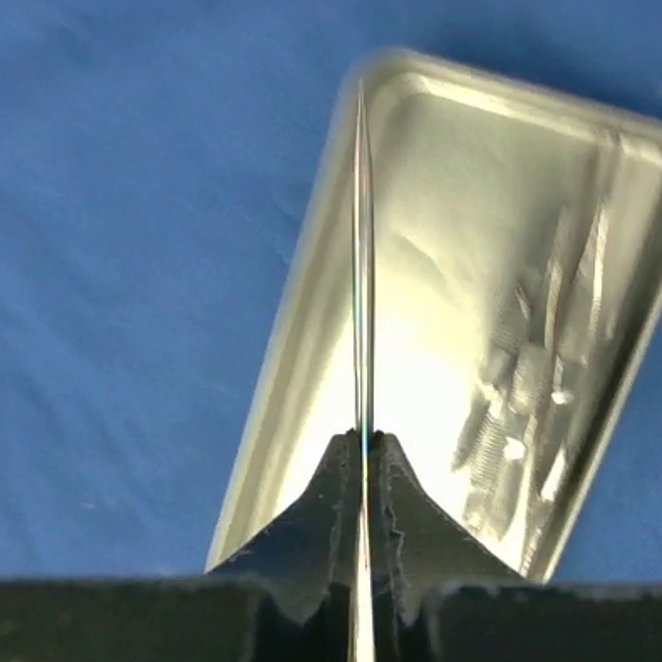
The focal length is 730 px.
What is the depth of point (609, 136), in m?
0.186
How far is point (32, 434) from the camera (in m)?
0.243
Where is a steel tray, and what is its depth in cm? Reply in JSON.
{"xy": [659, 247], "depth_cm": 18.7}
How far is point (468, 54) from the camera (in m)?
0.189
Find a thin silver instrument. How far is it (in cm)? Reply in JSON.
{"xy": [362, 263], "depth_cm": 20.7}
